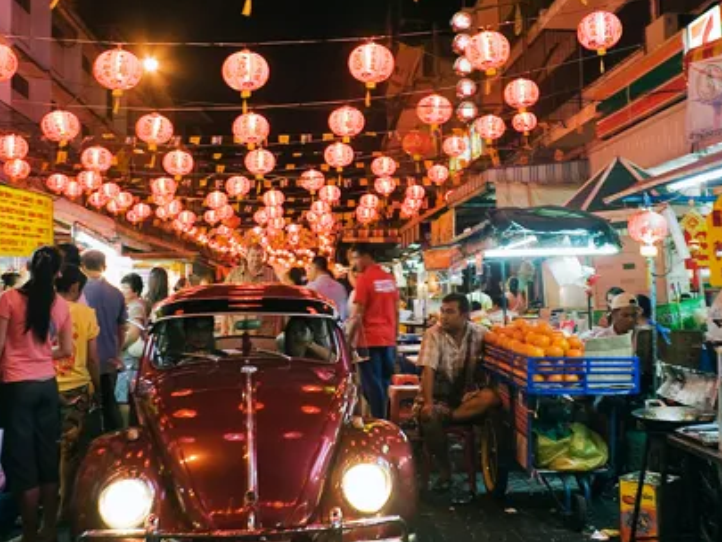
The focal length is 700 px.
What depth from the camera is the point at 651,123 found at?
51.7 ft

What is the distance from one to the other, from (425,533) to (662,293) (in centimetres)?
1035

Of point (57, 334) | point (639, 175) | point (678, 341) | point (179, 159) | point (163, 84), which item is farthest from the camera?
point (163, 84)

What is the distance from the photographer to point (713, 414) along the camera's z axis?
204 inches

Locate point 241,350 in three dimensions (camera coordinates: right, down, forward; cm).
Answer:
(-105, 69, 620)

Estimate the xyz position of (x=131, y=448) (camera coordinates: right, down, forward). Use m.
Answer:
(-1.52, 1.17, 4.72)

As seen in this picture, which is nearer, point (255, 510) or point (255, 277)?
point (255, 510)

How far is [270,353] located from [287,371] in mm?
377

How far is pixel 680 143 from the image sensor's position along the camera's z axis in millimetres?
14306

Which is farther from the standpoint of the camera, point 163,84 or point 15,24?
point 163,84

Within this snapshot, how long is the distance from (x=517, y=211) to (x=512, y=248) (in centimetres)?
205

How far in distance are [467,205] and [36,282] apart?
1890cm

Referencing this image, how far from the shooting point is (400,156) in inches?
1627

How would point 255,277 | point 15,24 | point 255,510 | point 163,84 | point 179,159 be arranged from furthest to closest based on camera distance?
point 163,84 → point 15,24 → point 179,159 → point 255,277 → point 255,510

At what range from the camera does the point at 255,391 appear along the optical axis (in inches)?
203

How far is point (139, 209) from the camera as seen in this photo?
94.1 ft

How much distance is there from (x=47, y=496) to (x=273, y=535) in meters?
2.75

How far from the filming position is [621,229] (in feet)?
49.5

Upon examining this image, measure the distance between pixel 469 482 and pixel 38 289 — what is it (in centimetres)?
454

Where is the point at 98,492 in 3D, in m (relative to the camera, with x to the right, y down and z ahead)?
(-1.60, 1.35, 4.37)

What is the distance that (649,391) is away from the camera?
774 cm

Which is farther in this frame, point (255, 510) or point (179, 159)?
point (179, 159)

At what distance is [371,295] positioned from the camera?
9.20m
